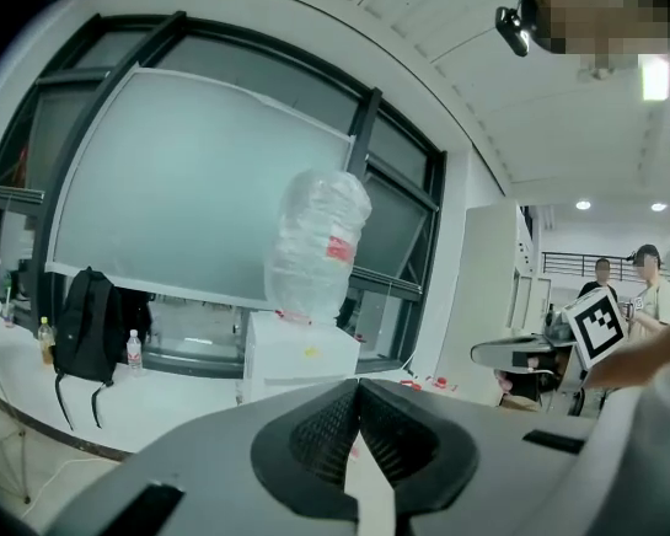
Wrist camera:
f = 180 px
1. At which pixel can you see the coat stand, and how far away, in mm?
not found
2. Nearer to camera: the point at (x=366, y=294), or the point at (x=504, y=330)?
the point at (x=504, y=330)
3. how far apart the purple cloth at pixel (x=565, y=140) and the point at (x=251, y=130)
not in this picture
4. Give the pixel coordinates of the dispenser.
(x=298, y=358)
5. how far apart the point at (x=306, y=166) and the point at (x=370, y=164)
441mm
